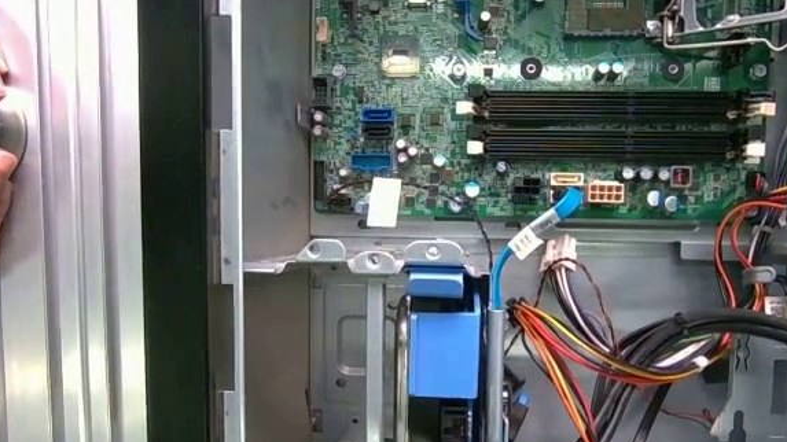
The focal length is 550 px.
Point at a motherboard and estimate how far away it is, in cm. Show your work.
Location: (495, 70)
Edges: (314, 72), (770, 78)
Span in pixels = √((770 - 314)² + (78 - 72)²) = 456 px
Real span ≈ 24.3 cm
Depth = focal length × real span / span in pixels = 550 × 24.3 / 456 = 29.3 cm
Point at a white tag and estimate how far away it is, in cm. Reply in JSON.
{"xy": [385, 187], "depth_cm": 24.4}
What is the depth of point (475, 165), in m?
0.296
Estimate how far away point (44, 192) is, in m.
0.337
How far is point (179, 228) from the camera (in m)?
0.152
